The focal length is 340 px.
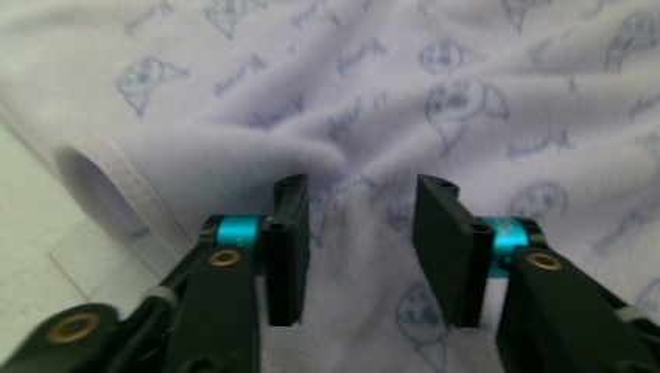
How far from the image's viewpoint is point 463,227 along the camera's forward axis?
7.4 cm

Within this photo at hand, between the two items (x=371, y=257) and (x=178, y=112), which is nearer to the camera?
(x=371, y=257)

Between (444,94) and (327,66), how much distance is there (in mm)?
52

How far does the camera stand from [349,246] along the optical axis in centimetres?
9.7

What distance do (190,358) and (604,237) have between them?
0.379ft

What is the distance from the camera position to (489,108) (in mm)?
127

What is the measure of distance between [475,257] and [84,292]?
0.396 feet

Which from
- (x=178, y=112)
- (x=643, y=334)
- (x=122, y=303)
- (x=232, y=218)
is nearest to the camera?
(x=643, y=334)

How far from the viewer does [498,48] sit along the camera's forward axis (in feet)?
0.514

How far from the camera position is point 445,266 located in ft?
0.262

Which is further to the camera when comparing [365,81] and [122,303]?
[365,81]

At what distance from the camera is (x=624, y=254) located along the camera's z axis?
9.7 cm

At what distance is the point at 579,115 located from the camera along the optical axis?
130 mm

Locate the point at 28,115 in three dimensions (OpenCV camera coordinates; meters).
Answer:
(-0.127, -0.030, 0.142)

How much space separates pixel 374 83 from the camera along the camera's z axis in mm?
141

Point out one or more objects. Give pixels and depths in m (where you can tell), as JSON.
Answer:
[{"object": "cloth", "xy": [374, 109], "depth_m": 0.127}, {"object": "hem", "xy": [100, 176]}]

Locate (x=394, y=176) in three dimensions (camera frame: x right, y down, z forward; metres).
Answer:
(0.022, -0.003, 0.112)

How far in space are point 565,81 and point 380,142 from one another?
8.7cm
